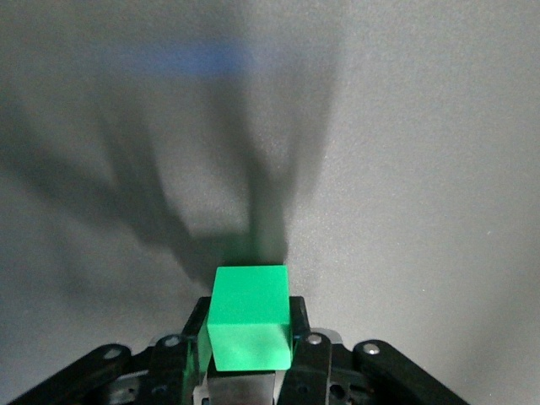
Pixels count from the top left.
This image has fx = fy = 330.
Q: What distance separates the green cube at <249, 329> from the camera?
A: Close to 0.131 m.
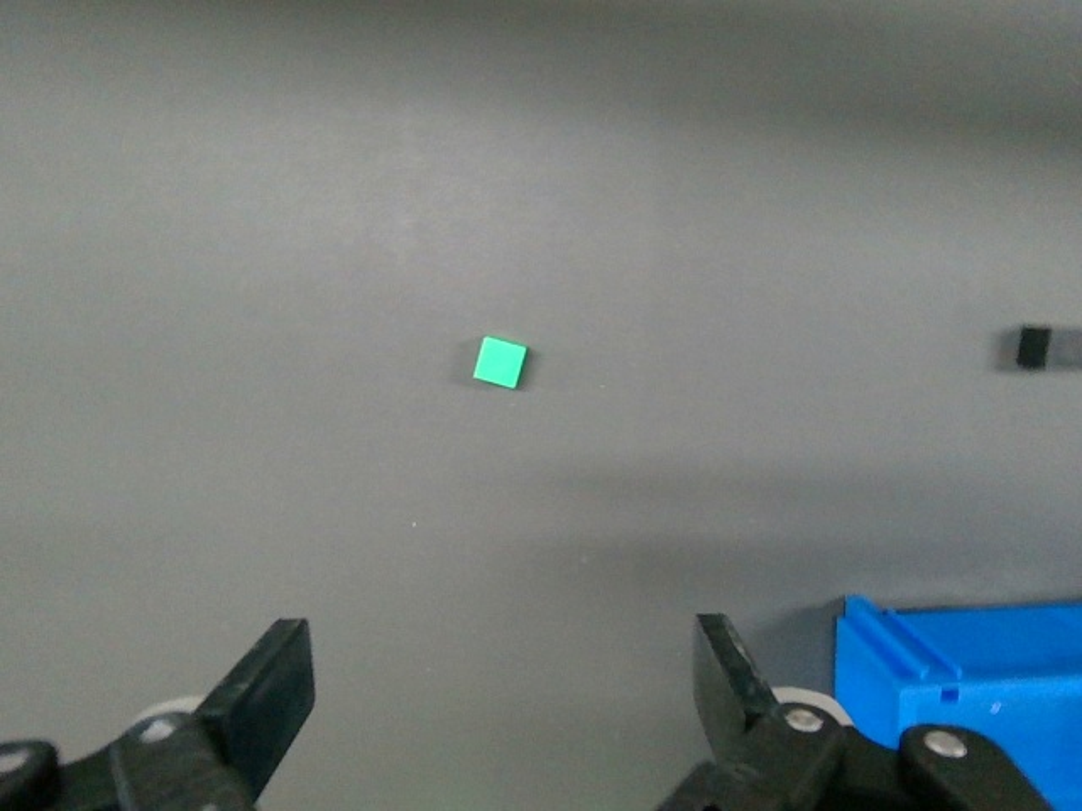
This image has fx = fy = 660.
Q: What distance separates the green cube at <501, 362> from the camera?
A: Close to 0.565 m.
